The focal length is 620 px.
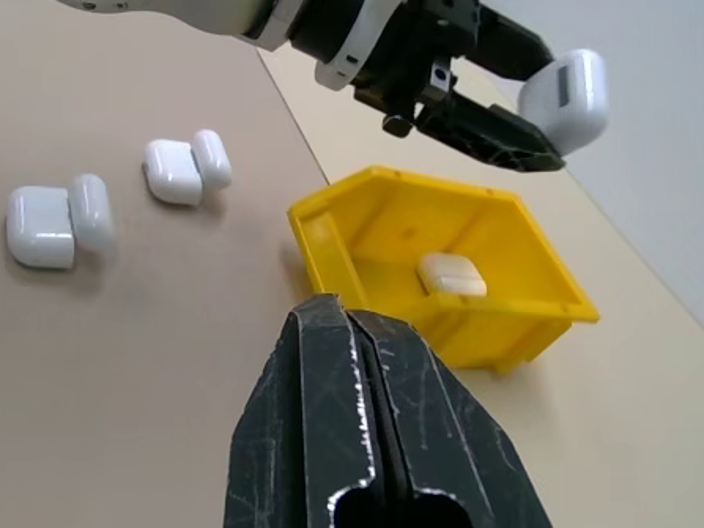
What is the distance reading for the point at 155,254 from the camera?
13.83 inches

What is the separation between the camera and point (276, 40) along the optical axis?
27.8cm

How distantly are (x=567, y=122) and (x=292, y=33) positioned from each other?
0.133 metres

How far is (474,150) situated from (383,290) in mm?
141

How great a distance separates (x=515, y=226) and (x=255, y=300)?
0.197 m

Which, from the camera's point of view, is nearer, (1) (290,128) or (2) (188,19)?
(2) (188,19)

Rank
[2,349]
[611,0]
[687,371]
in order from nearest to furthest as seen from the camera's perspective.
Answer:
[2,349]
[687,371]
[611,0]

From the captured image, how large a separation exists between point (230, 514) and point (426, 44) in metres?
0.251

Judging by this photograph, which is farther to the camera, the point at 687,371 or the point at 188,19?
the point at 687,371

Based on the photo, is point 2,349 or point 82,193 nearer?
point 2,349

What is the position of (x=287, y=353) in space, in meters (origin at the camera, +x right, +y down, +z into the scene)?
(-0.008, 0.011, 0.075)

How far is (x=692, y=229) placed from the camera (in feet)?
2.104

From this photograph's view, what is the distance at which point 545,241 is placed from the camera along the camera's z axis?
0.443 metres

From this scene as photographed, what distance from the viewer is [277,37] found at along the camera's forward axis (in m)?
0.277

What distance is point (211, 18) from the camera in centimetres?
26.4

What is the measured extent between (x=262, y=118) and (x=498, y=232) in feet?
0.688

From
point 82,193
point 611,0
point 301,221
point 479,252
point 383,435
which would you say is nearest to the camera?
point 383,435

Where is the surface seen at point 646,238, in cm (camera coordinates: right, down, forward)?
(30.3, -2.6, 67.2)

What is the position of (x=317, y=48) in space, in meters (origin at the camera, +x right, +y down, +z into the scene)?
(-0.016, -0.095, 0.278)

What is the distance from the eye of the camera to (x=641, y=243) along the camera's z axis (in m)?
0.674

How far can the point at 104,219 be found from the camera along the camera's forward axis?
1.016ft

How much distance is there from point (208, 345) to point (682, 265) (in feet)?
1.690

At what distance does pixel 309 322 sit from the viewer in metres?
0.078
